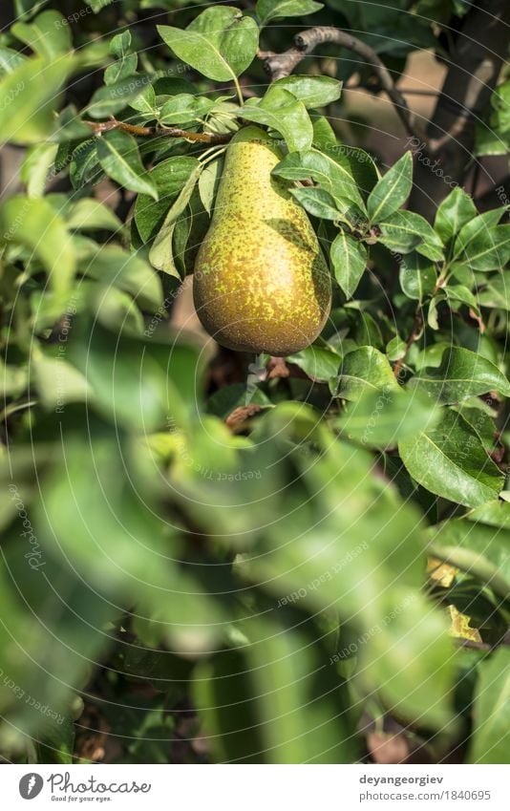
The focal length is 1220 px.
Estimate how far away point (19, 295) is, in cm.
78.7
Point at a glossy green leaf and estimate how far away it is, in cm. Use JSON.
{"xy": [169, 227], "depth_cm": 62.3}
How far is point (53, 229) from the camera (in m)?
0.409
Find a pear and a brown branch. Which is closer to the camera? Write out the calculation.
Pear: at (260, 258), depth ~ 59.1 cm
Brown branch: at (350, 43), depth ~ 70.4 cm
Depths: 59.1 < 70.4
Closer: pear
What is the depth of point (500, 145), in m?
0.775
